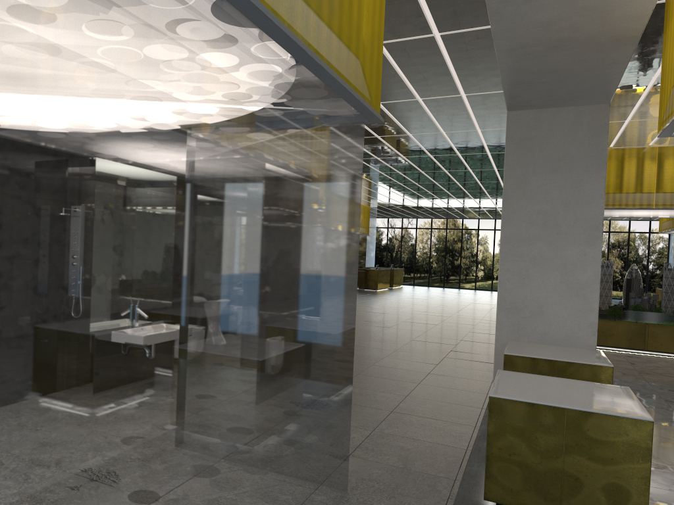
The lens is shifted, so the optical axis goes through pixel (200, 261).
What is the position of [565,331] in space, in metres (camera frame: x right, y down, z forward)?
(6.70, 1.29, 10.31)

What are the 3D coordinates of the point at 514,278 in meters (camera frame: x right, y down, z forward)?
(6.00, 0.33, 10.73)

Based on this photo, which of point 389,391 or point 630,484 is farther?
point 389,391

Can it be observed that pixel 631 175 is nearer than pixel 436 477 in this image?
No

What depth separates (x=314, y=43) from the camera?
4.10m

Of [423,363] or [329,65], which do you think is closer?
[329,65]

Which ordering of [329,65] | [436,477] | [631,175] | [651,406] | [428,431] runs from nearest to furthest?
1. [329,65]
2. [436,477]
3. [428,431]
4. [651,406]
5. [631,175]

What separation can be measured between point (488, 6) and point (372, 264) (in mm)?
45441

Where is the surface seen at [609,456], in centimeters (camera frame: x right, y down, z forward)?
(367, 176, 506)

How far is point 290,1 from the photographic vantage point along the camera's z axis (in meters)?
3.68

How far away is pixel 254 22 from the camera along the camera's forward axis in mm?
3402

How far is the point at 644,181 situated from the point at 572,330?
8.88 meters

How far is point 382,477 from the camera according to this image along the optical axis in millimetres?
6272

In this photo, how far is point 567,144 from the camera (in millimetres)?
10303

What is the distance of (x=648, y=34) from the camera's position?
8.24 meters

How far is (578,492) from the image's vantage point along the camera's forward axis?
517cm

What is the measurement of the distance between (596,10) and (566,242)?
5189 millimetres

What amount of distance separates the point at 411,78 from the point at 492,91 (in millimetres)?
1938

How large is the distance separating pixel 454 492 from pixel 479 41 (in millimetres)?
6760

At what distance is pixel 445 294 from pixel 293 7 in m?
39.4

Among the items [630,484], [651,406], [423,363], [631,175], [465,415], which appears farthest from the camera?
[631,175]

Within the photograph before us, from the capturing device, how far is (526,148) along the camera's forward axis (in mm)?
10626

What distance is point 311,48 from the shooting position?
13.2ft
